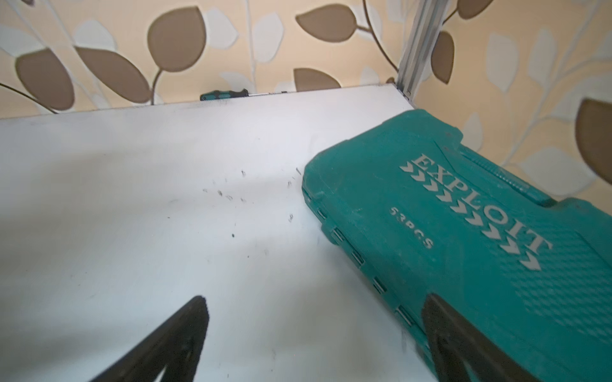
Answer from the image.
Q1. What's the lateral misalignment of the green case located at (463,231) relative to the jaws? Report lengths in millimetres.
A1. Right: 119 millimeters.

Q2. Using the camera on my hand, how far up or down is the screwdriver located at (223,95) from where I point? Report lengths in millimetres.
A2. Up: 52 millimeters.

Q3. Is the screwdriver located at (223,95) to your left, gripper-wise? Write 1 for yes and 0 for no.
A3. 1

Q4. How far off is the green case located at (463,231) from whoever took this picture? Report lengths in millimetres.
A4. 169 millimeters.

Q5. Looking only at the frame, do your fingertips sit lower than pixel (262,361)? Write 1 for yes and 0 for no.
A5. 0.

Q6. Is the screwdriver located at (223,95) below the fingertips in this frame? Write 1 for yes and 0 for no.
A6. 0.

